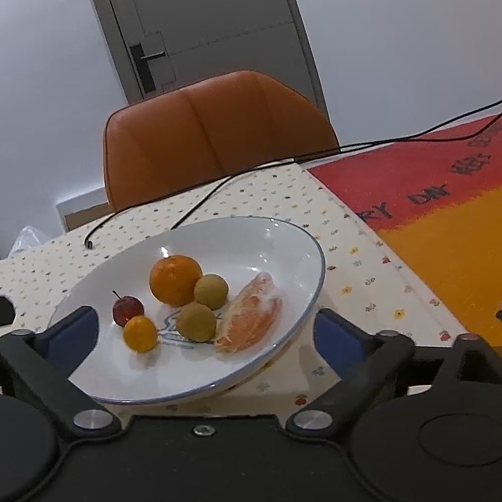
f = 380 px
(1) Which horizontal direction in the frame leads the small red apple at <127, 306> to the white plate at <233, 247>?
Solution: Right.
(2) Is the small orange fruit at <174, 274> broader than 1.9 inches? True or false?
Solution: False.
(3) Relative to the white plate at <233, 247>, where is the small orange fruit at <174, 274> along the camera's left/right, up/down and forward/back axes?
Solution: Left: 1.9 inches, down: 0.7 inches, back: 1.4 inches.
